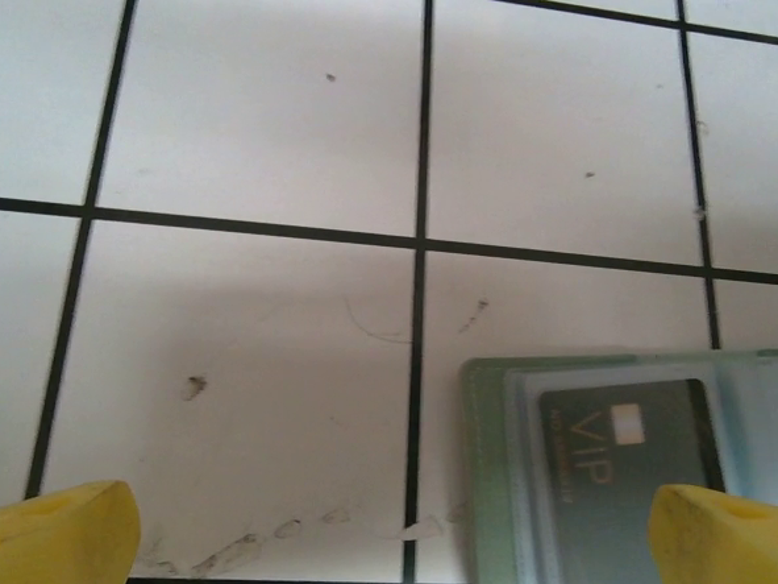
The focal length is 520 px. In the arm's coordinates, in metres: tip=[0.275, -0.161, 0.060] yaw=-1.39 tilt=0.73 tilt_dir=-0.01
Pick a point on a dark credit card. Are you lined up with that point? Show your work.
Dark credit card: pixel (620, 440)
Where the gripper would land if lowered vertically: (360, 489)
Offset right in the picture ≈ 0.078 m
Offset up in the picture ≈ 0.013 m
Picture right, in the arm's axes = (cos(yaw), sin(yaw)) = (cos(-1.39), sin(-1.39)) = (0.180, -0.984)
Picture up, in the arm's axes = (-sin(yaw), cos(yaw)) = (0.984, 0.180)
Move = offset right * picture right + offset up * picture up = 0.078 * (0.180, -0.984) + 0.013 * (0.984, 0.180) = (0.027, -0.074) m
New position = tip + move = (0.275, -0.161) + (0.027, -0.074) = (0.302, -0.235) m
Length of the move = sqrt(0.027^2 + (-0.074)^2) = 0.079 m
Lined up (within 0.02 m)? 0.079 >= 0.02, so no
